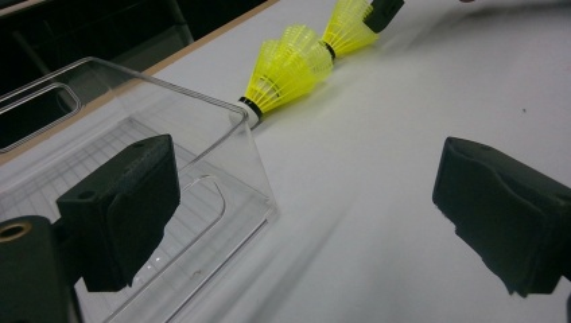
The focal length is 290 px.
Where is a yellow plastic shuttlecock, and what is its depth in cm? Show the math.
Pixel: (294, 63)
Edge pixels: (245, 92), (322, 45)
Span in the image = √((322 - 245)² + (92 - 45)²) = 90 px
Actual span ≈ 8.6 cm
Distance from the camera = focal length · actual span / span in the image = 290 · 8.6 / 90 = 27.7 cm
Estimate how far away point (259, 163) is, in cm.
16.6
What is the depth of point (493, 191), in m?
0.071
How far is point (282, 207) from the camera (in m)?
0.201
